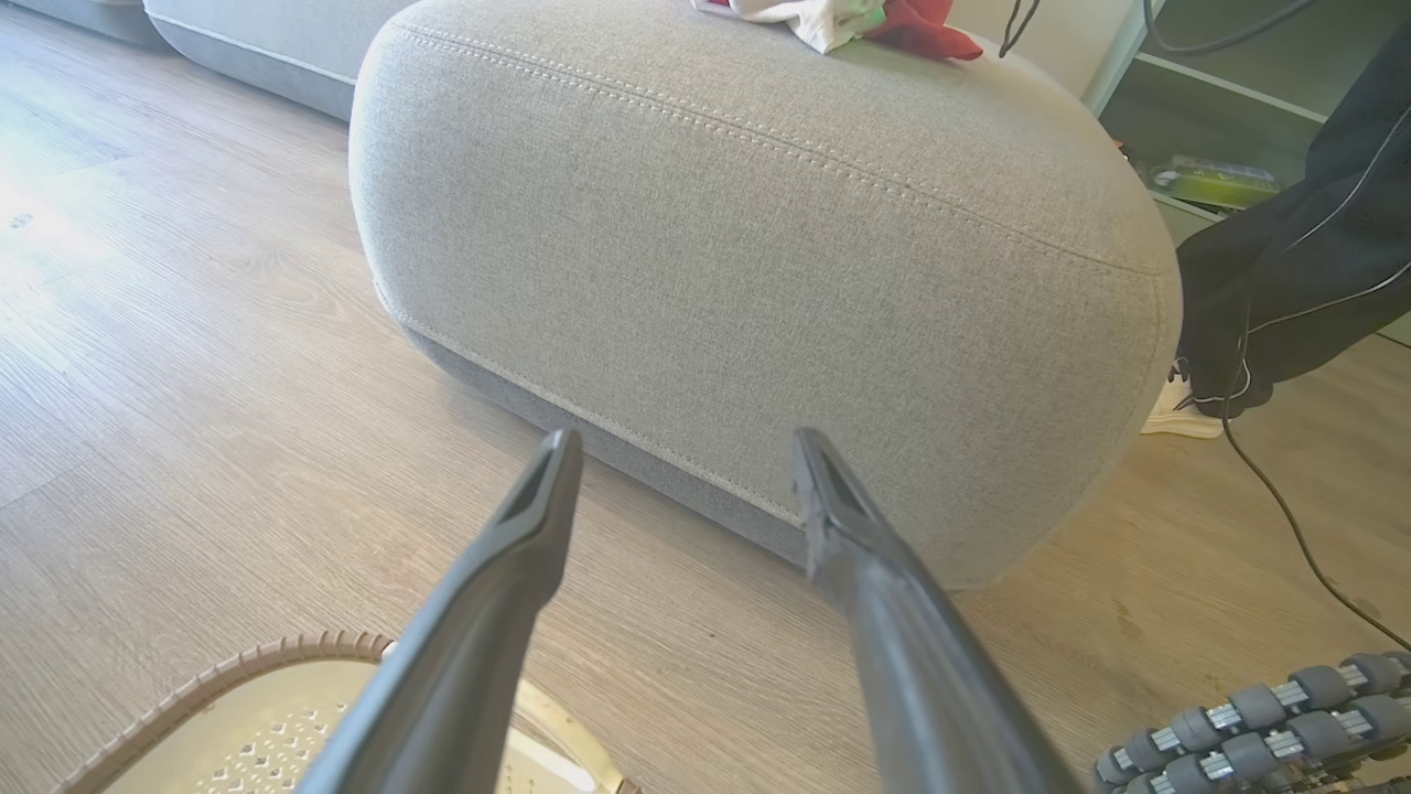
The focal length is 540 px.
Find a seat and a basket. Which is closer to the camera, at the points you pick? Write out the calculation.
Seat: pixel (715, 277), depth ≈ 30.3 cm
Basket: pixel (254, 661), depth ≈ 21.5 cm
Depths: 21.5 < 30.3
Closer to the camera: basket
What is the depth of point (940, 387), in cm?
27.7
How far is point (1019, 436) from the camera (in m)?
0.277
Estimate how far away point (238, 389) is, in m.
0.510
